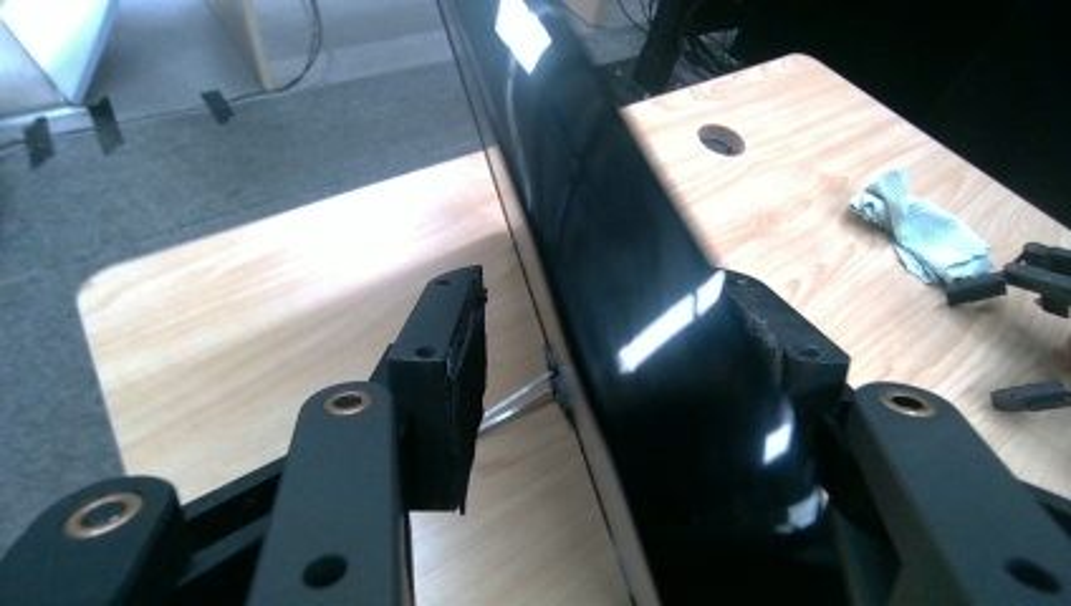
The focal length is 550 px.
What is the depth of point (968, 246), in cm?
46.8
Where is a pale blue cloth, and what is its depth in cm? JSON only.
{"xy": [943, 251], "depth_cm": 47.4}
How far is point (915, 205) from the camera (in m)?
0.479
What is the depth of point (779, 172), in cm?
53.7
